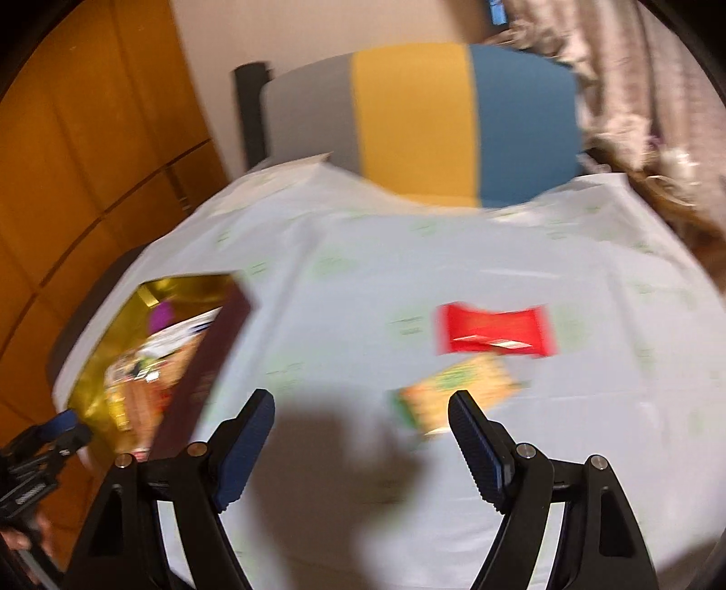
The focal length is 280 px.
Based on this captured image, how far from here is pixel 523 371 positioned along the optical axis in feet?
0.77

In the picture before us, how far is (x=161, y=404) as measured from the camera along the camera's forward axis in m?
0.24

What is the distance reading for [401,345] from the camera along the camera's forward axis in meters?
0.28

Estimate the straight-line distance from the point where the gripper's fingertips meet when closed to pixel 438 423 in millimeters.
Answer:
108

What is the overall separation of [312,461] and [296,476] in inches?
0.78

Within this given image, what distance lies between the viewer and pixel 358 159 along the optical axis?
85.1 cm

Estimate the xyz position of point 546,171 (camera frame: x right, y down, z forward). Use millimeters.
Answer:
(595, -465, 657)

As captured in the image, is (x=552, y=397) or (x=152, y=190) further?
(x=152, y=190)

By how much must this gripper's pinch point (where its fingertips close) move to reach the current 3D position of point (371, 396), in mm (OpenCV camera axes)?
(9, 36, 118)

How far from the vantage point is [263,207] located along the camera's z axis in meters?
0.53

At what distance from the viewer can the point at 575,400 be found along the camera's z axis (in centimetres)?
20.0

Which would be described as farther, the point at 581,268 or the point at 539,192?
the point at 539,192

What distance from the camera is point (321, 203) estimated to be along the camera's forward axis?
21.32 inches

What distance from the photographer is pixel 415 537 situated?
0.16 metres

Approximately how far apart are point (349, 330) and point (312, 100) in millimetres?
910

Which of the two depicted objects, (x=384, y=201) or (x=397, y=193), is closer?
(x=384, y=201)

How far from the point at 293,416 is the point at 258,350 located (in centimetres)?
9.7

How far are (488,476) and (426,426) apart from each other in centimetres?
14.4

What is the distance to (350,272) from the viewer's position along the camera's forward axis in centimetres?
35.6

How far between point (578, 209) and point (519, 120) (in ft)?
1.09

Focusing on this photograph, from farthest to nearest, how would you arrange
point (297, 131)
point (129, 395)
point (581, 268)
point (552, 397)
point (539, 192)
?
1. point (297, 131)
2. point (539, 192)
3. point (581, 268)
4. point (129, 395)
5. point (552, 397)

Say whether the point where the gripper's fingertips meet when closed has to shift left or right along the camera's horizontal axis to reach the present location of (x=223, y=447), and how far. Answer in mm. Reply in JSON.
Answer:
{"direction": "left", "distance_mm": 42}

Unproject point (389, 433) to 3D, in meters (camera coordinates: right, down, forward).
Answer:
(0.024, 0.099, 0.222)

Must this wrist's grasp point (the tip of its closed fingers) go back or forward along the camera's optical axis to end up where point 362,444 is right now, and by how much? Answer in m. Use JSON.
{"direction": "forward", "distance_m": 0.089}

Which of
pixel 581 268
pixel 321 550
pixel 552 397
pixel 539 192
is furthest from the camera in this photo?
pixel 539 192

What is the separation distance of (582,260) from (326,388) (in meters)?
0.39

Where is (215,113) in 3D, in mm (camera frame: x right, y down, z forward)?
(-775, -1083, 1040)
